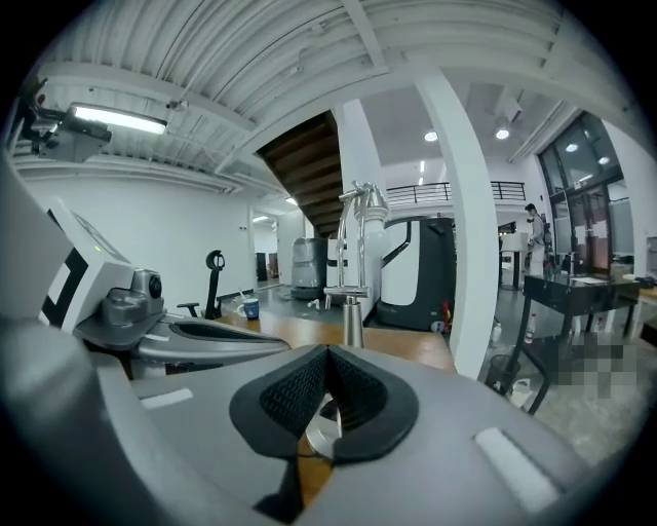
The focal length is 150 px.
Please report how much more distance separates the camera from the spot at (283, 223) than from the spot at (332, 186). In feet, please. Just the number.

4.2

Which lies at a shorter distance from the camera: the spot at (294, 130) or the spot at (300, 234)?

spot at (294, 130)

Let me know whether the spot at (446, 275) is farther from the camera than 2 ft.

Yes

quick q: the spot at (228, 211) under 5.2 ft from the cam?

No

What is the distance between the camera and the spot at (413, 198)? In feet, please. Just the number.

15.6

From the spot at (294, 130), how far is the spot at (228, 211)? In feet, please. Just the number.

6.4

